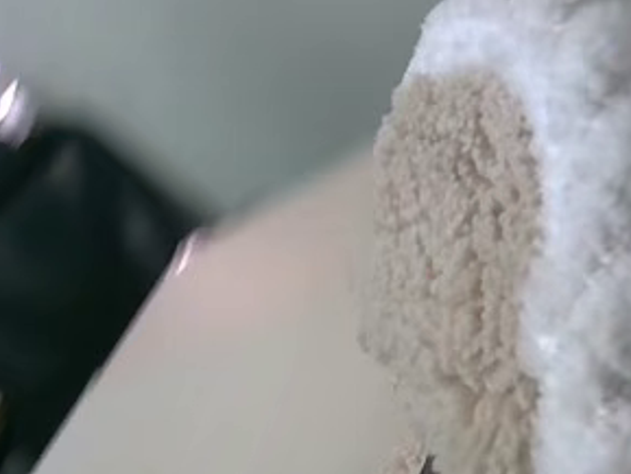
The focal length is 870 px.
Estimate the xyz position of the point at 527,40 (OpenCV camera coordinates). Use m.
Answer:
(0.017, -0.016, 0.071)

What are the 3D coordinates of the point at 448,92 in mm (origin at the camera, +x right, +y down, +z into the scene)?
(12, -13, 77)

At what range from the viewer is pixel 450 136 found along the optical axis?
0.075 metres

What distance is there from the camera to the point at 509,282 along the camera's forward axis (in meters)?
0.064

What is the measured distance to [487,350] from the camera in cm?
6.4

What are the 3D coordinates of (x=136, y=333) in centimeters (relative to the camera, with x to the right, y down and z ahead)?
(-19.3, 10.7, 96.9)

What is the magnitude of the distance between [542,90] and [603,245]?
0.015 meters

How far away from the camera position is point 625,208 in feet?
0.192

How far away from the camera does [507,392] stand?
62mm

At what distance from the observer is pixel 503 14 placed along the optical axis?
0.075 metres

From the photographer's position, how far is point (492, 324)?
0.064m

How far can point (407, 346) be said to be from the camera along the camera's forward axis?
0.071m

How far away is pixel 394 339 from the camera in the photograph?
73 mm

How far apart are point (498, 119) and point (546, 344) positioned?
0.80 inches
